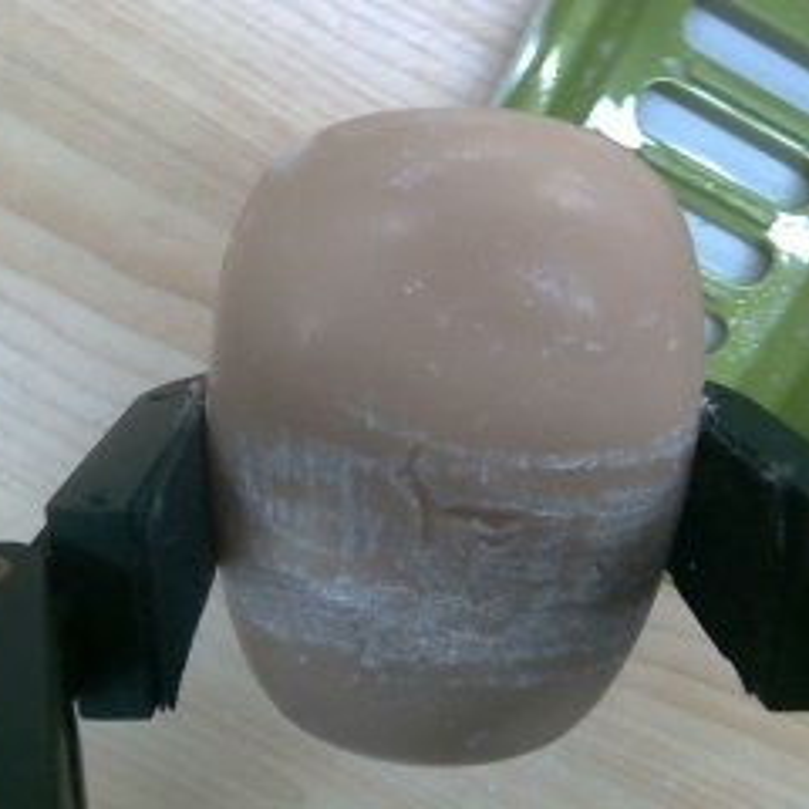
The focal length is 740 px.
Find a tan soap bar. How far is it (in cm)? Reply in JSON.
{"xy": [456, 379], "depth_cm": 6.9}
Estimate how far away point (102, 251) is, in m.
0.17
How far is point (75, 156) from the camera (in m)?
0.16
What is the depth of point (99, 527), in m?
0.07
